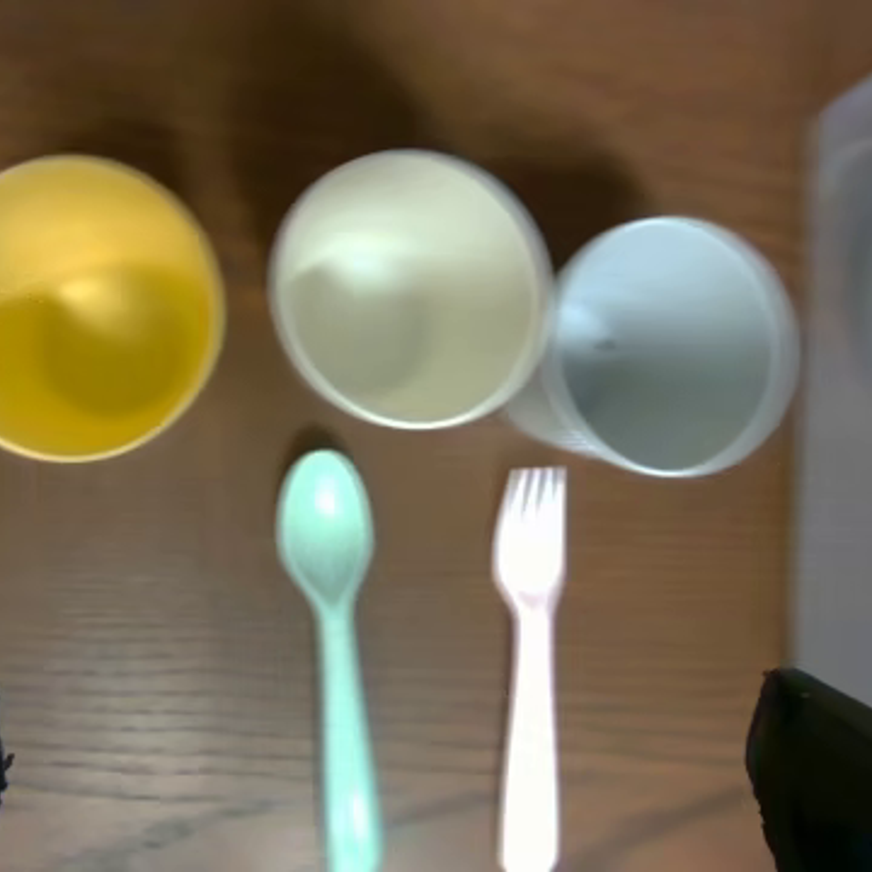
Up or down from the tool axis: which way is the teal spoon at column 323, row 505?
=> down
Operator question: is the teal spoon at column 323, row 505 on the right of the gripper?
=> no
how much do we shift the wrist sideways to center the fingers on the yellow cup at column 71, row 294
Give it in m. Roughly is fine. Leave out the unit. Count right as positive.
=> -0.10
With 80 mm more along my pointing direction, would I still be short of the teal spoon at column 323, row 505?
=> yes
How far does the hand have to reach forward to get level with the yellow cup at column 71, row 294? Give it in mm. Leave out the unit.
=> 199
